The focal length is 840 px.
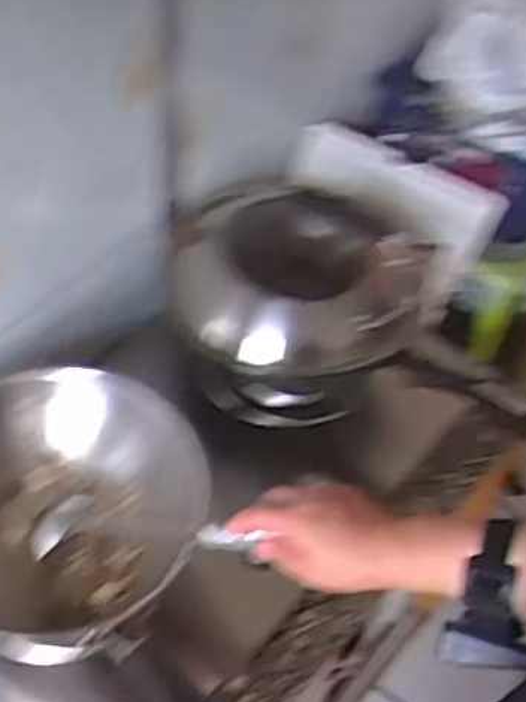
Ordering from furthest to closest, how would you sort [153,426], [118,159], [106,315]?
[106,315] → [118,159] → [153,426]

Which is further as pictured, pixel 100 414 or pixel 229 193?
pixel 229 193

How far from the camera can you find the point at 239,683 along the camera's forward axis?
0.83 metres

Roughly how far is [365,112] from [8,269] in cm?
50.4

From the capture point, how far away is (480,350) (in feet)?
3.63

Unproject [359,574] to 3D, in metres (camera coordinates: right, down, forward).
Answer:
(0.070, 0.161, 0.596)

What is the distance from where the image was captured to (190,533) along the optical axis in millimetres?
711

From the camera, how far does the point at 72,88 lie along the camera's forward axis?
796 mm

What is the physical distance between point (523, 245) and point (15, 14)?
0.64 m

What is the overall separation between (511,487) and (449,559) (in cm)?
68.8

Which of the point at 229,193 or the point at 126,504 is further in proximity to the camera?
the point at 229,193

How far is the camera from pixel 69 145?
0.84 m

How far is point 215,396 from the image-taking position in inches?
37.78

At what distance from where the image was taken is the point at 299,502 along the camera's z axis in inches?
24.93

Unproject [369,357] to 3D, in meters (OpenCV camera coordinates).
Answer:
(0.106, 0.010, 0.870)

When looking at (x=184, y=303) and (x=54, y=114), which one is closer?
(x=54, y=114)

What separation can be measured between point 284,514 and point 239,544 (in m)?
0.07

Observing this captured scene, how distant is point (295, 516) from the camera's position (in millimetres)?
623

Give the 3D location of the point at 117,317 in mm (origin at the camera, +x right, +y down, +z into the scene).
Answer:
(-170, -37, 984)

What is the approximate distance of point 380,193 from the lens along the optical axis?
102.9 centimetres

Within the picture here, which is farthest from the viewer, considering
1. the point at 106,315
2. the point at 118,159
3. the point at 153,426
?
the point at 106,315

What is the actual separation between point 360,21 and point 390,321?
506mm

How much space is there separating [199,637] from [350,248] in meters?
0.46
